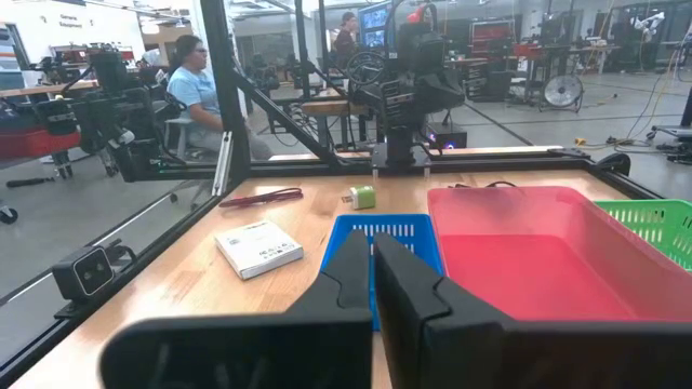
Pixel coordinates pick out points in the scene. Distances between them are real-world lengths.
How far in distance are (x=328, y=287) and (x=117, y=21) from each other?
467.9 centimetres

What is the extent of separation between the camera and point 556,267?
0.405 m

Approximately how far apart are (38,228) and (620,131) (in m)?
5.030

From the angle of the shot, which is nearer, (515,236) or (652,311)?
(652,311)

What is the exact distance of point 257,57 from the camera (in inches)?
138.89

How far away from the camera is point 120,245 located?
457 millimetres

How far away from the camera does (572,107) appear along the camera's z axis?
450.5 centimetres

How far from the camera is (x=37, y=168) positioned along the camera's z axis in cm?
331.6

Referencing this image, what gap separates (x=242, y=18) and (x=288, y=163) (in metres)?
3.233

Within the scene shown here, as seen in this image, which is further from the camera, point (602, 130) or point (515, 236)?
point (602, 130)

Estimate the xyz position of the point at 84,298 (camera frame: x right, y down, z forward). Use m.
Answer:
(-0.291, 0.119, 0.385)

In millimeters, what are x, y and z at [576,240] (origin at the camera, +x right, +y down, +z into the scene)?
(286, 60, 430)

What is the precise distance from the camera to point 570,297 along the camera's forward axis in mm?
354

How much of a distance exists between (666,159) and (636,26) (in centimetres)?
183.5

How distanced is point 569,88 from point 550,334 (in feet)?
17.269

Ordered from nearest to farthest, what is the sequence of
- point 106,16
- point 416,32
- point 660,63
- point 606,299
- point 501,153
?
point 606,299 < point 416,32 < point 501,153 < point 106,16 < point 660,63

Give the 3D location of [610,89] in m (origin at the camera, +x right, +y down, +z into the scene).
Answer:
(3.380, -1.318, 4.423)

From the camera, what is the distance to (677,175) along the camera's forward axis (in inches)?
110.36

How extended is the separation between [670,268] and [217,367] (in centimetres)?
38.0

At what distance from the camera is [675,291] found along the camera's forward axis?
281 mm

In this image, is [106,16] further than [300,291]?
Yes

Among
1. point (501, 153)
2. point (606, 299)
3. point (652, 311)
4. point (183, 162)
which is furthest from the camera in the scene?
point (183, 162)

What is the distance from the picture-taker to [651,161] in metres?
3.134
